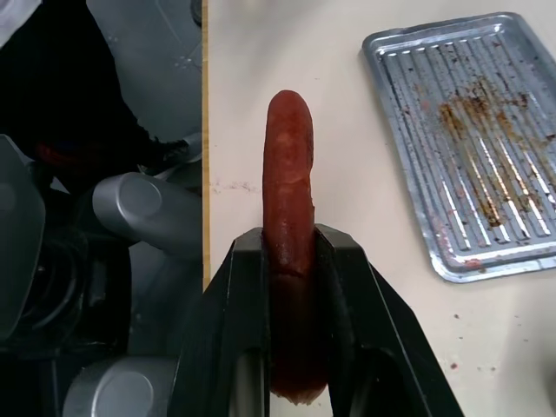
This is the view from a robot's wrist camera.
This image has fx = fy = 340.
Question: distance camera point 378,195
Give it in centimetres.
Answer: 25.9 centimetres

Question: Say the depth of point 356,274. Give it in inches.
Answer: 2.6 inches

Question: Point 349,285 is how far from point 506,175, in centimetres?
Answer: 24.1 centimetres

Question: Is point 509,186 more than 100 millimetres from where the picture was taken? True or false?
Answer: true

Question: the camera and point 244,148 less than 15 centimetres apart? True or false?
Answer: false

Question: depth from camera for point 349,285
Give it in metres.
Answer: 0.064 metres

